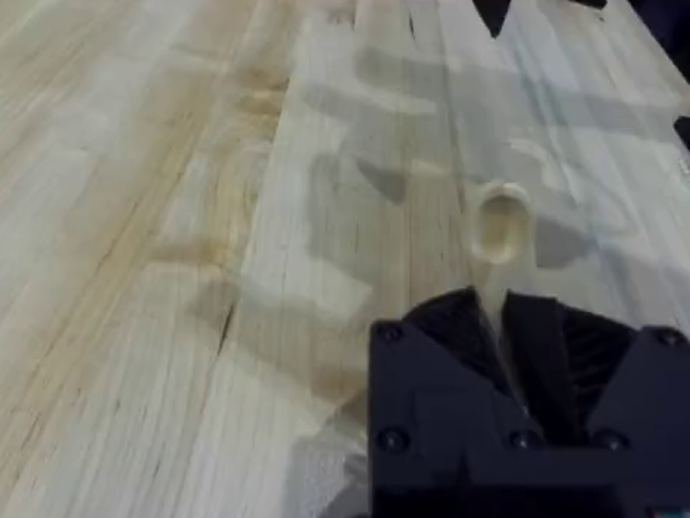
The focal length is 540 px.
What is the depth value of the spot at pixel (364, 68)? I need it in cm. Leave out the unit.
46.0
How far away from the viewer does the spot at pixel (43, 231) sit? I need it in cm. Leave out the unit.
27.3
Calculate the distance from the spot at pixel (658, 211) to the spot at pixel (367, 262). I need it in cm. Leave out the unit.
26.3
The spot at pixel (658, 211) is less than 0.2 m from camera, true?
no
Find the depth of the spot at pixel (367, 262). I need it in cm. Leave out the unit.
30.7
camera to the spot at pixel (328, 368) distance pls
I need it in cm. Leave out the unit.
25.5
